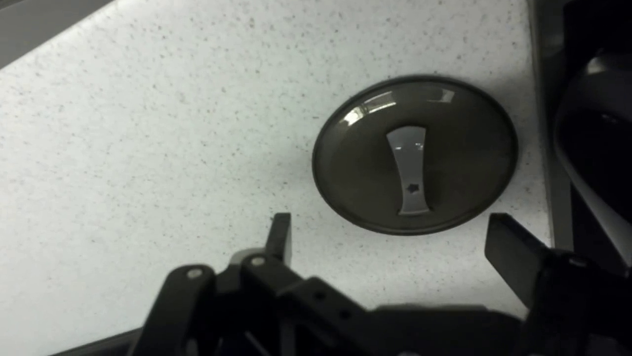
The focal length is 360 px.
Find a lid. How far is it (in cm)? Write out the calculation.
Pixel: (412, 158)
Edges: (313, 155), (517, 155)
Apparent span = 517 − 313 = 204 px
Physical span ≈ 11.0 cm
Distance = focal length × physical span / apparent span = 360 × 11.0 / 204 = 19.4 cm
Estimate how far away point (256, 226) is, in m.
0.26
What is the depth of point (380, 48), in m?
0.17
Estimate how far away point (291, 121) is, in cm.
20.2
